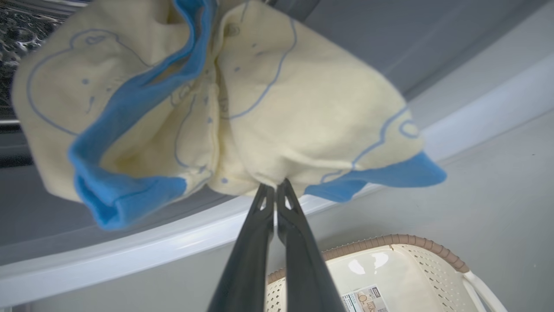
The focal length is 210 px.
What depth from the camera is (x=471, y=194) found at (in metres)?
0.341

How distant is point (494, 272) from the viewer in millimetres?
309

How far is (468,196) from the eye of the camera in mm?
342

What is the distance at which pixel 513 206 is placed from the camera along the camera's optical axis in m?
0.319

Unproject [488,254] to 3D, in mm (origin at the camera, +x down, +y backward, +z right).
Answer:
(162, -316, 335)

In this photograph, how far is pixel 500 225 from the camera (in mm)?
319

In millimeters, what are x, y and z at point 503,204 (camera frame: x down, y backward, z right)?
(86, -324, 366)

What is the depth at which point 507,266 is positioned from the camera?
30.4 centimetres

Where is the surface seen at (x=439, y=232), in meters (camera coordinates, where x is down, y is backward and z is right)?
(0.136, -0.345, 0.271)

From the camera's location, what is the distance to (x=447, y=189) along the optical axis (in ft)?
1.163

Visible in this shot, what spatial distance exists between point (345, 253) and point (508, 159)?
0.331m

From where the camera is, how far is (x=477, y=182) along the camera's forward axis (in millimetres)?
342

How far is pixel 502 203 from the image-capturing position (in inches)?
12.76
